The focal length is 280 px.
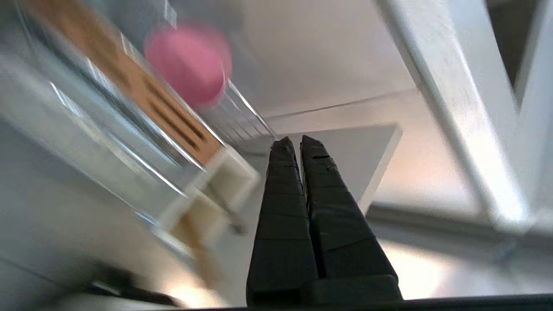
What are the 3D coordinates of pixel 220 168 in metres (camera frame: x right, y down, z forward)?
(-0.094, 0.014, 0.463)

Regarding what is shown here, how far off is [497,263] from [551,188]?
0.519 ft

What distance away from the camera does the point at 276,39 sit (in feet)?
1.476

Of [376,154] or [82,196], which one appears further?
[82,196]

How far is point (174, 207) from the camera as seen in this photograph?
15.56 inches

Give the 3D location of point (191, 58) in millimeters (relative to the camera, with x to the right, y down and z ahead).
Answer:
(-121, -144, 392)

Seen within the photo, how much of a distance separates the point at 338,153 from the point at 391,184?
0.312m

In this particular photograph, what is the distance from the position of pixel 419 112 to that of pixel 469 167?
4.66 inches

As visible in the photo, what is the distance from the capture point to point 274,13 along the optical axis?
40.8cm

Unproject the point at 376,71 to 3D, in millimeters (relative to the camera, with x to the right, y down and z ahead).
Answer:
(141, -126, 395)

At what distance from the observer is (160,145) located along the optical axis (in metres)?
0.427

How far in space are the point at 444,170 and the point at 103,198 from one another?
34.07 inches

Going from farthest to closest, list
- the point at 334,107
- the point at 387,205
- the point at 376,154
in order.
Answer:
the point at 387,205, the point at 334,107, the point at 376,154

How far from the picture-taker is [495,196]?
44.8 cm

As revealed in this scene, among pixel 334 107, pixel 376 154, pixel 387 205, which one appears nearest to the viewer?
pixel 376 154

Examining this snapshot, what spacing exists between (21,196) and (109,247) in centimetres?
25.7

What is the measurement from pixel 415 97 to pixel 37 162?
0.881 meters

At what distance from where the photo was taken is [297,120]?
614 millimetres

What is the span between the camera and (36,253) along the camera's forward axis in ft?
2.404

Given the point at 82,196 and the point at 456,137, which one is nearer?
the point at 456,137

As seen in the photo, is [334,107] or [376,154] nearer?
[376,154]

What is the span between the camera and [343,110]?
50.4cm

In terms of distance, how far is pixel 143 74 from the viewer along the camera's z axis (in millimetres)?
375
